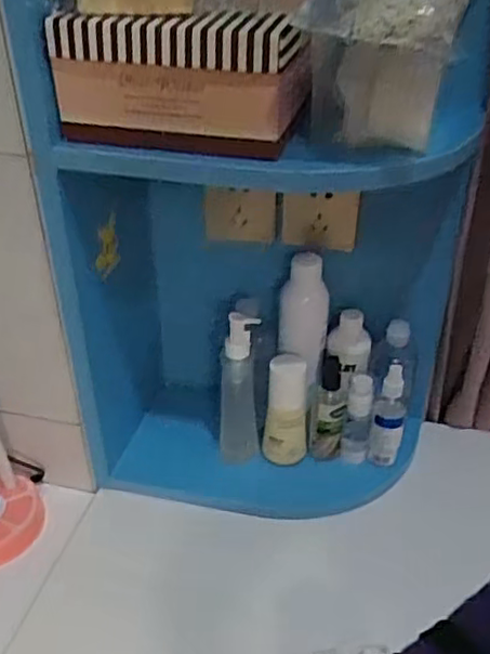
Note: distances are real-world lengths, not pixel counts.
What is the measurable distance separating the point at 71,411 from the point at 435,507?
0.488 meters

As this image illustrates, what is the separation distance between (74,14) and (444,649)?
541 mm

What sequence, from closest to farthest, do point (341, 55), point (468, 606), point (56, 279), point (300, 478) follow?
point (468, 606), point (341, 55), point (56, 279), point (300, 478)

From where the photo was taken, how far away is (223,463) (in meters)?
0.850

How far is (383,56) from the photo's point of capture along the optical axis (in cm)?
52.3

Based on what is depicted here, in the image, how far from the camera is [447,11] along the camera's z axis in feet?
1.680

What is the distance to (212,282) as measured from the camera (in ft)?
2.771

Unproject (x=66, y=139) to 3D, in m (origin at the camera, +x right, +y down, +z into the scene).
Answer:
(-0.154, -0.158, 0.639)

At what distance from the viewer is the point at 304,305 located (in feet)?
2.650

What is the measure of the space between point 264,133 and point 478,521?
1.955 feet

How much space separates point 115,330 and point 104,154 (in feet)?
0.932

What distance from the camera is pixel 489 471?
91.6 cm

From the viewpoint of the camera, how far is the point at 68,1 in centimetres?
59.1

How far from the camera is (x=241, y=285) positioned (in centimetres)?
84.9

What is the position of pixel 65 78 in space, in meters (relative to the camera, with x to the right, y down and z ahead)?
(-0.146, -0.198, 0.610)

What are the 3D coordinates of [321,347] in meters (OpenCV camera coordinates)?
(0.090, 0.026, 0.832)

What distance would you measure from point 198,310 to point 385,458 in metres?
0.289

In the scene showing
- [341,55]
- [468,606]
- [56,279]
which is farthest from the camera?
[56,279]

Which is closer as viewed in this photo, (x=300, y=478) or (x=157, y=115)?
(x=157, y=115)

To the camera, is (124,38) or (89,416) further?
(89,416)

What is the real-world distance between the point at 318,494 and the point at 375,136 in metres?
0.416

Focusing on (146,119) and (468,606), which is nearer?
(468,606)

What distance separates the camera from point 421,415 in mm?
934
